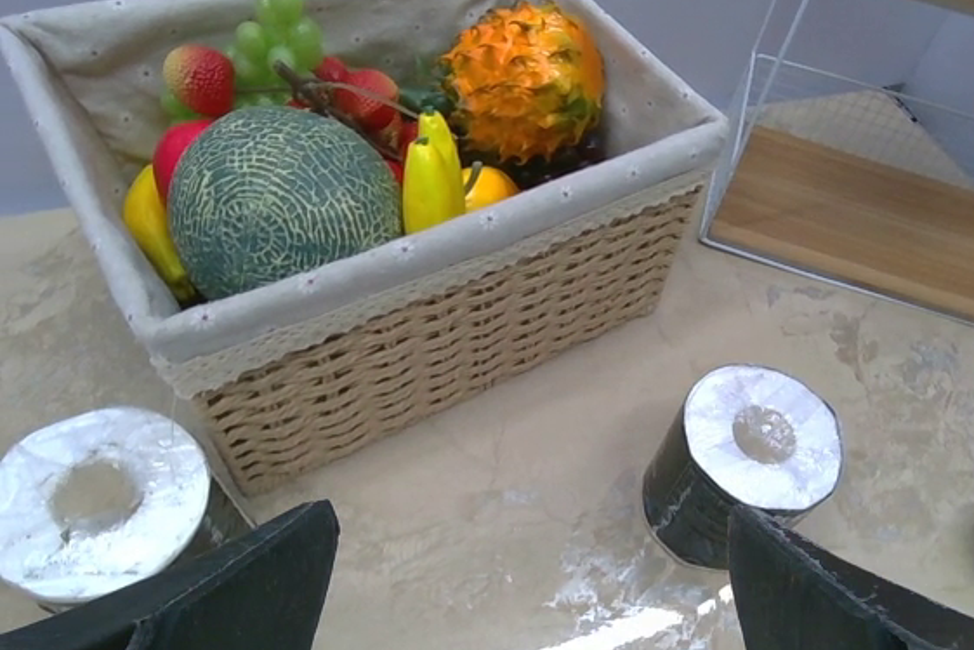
Which is closest to the pincers, the woven wicker basket seen at (x=302, y=369) or the smooth yellow fruit seen at (x=144, y=212)?
=> woven wicker basket
